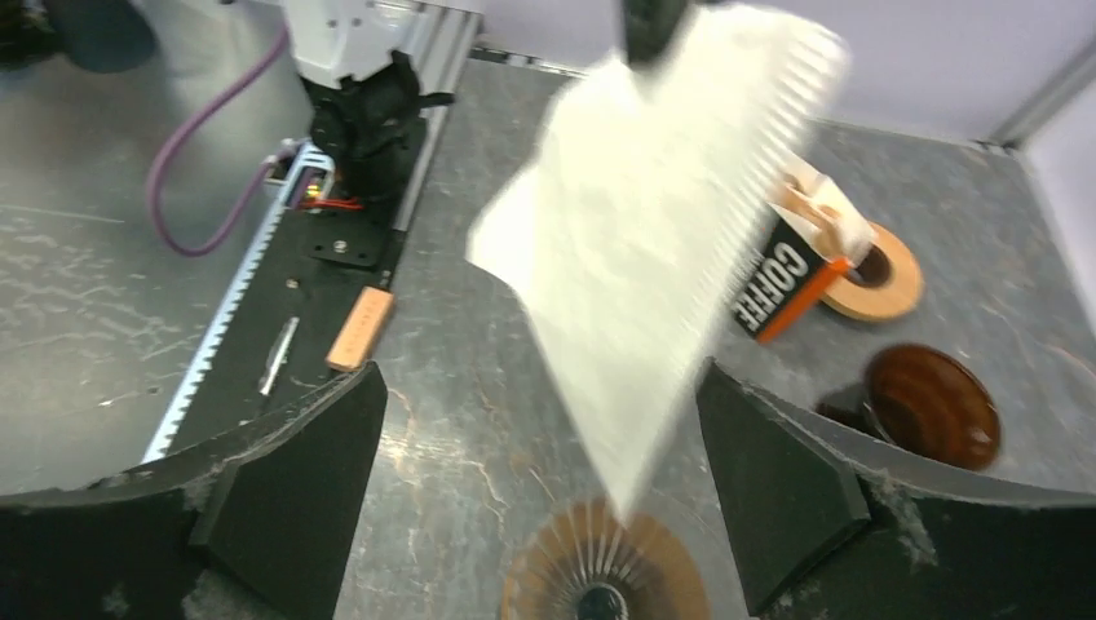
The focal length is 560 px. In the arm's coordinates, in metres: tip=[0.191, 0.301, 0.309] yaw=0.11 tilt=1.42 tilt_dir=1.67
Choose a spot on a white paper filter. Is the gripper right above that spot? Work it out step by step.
White paper filter: pixel (618, 233)
Where the gripper would land: (539, 374)
Gap right in the picture ≈ 0.012 m
Gap up in the picture ≈ 0.015 m
Picture right, in the arm's axes = (cos(yaw), sin(yaw)) = (cos(0.11), sin(0.11)) = (0.994, 0.110)
Picture up, in the arm's axes = (-sin(yaw), cos(yaw)) = (-0.110, 0.994)
Move = gap right * picture right + gap up * picture up = 0.012 * (0.994, 0.110) + 0.015 * (-0.110, 0.994) = (0.010, 0.016) m
New position = tip + move = (0.191, 0.301) + (0.010, 0.016) = (0.201, 0.317) m
Distance to move = sqrt(0.010^2 + 0.016^2) = 0.019 m
Lined up (within 0.02 m)? 0.019 < 0.02, so yes
